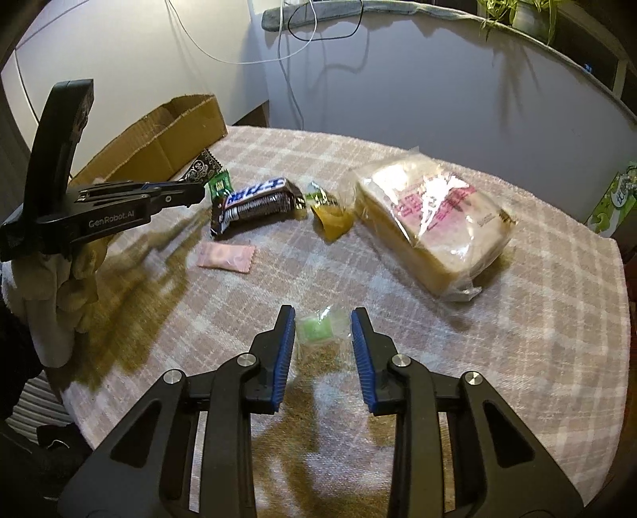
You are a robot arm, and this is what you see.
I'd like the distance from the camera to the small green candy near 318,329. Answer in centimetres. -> about 13.7 centimetres
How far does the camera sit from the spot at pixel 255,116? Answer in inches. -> about 28.3 inches
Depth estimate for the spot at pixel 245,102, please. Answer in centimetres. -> about 62.0 centimetres
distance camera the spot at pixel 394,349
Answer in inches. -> about 3.4 inches
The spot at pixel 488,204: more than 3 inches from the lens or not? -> yes
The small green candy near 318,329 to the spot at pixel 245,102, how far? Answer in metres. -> about 0.730 metres
